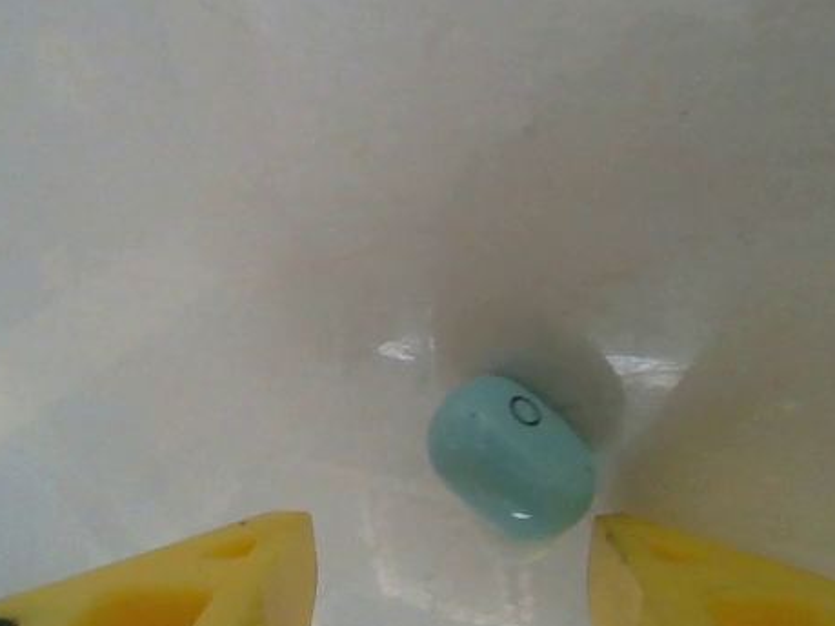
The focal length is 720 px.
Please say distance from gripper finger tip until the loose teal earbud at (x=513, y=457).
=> roughly 22 millimetres
